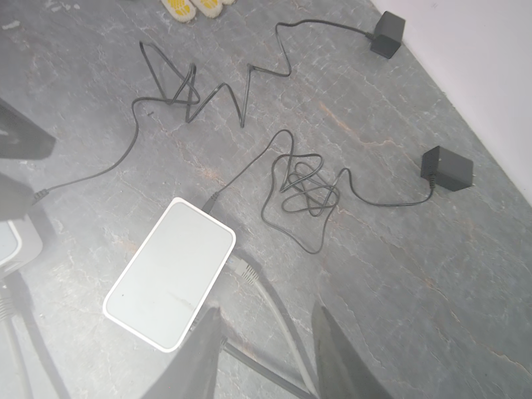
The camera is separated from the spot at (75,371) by 18.5 cm.
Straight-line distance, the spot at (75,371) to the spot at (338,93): 38.2 cm.
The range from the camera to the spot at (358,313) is 23.4 cm.
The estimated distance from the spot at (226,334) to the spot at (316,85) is 29.4 cm.
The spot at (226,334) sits 21.1 cm from the camera.
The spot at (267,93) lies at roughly 27.9 cm from the camera.
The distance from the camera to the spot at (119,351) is 19.3 cm.
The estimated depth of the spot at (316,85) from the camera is 29.6 cm.
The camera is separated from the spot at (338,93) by 29.9 cm.
